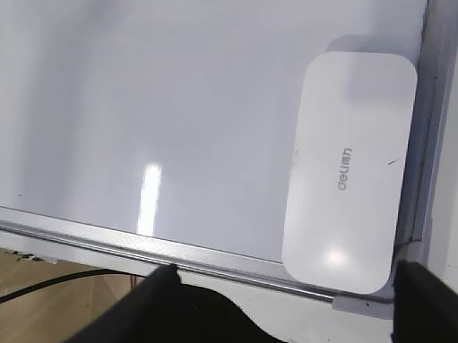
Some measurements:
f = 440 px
From where the picture was taken, the blackboard at pixel <133, 134> is about thirty-one centimetres away.
The breadth of the eraser at pixel <352, 171> is about six centimetres.
Seen from the camera, the eraser at pixel <352, 171> lies at a depth of twenty-four centimetres.
The longest visible dimension of the eraser at pixel <352, 171> is thirteen centimetres.
